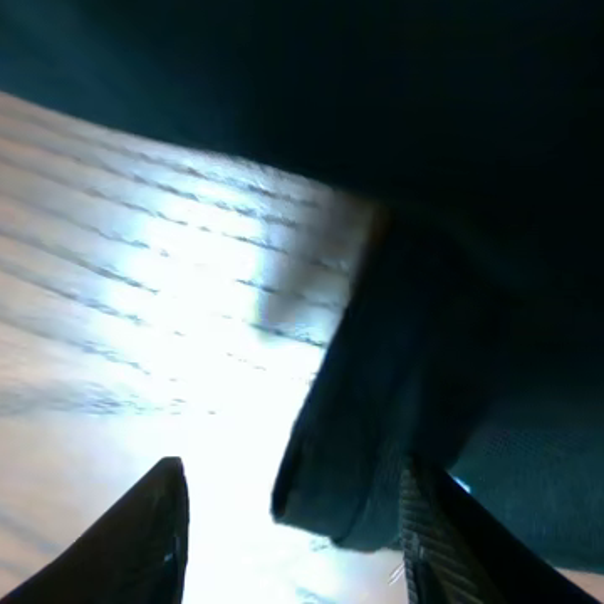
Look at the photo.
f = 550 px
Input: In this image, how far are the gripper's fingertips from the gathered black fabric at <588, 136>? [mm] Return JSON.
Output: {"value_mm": 81}
